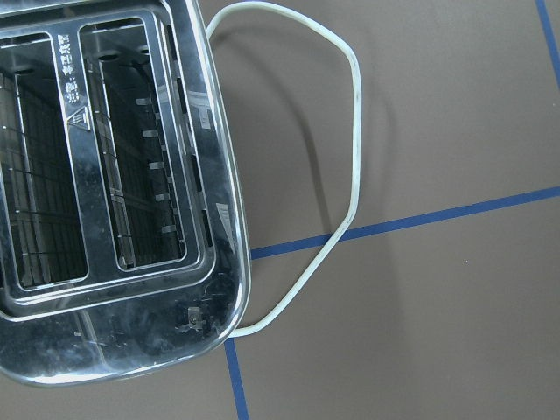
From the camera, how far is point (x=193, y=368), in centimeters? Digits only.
39.0
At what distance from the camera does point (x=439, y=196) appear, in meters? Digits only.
0.417
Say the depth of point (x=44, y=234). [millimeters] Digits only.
258
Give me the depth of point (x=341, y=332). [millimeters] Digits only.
400
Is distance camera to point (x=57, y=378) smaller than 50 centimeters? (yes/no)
Yes.
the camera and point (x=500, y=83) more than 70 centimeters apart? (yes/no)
No.
